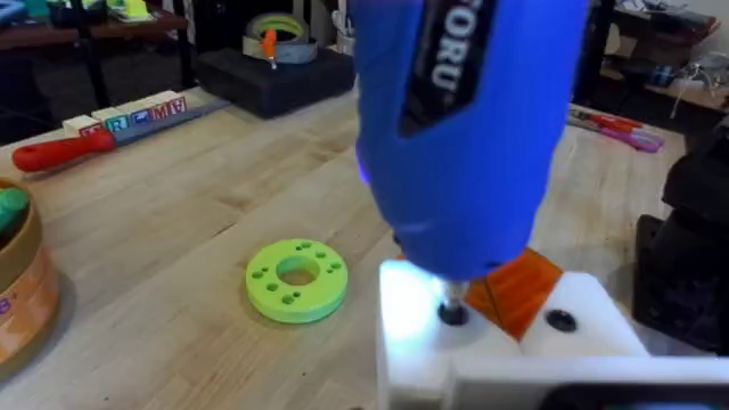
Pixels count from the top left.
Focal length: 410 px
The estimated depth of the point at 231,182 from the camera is 0.50 meters.
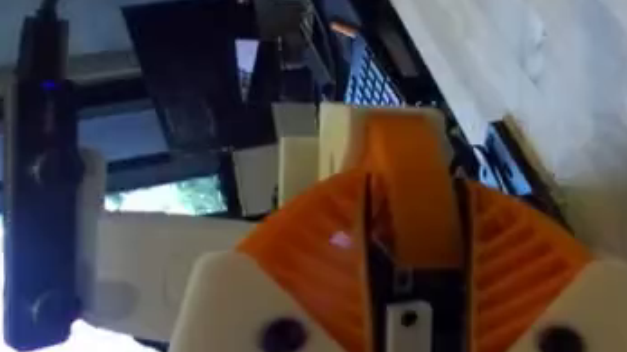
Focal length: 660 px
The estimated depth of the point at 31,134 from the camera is 0.31 meters.
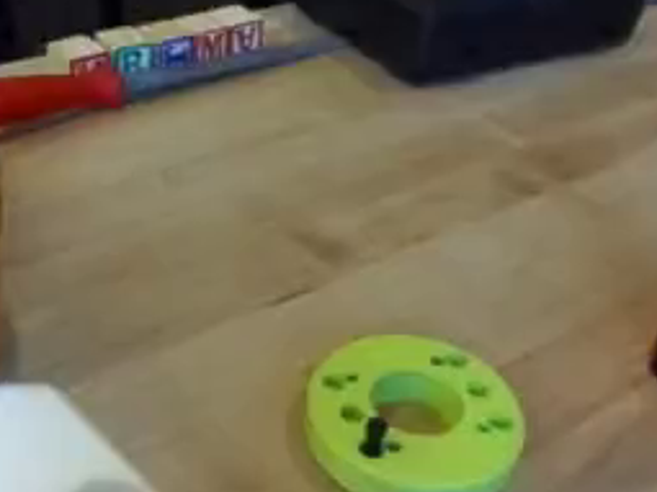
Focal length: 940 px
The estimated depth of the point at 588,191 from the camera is 0.59 meters.
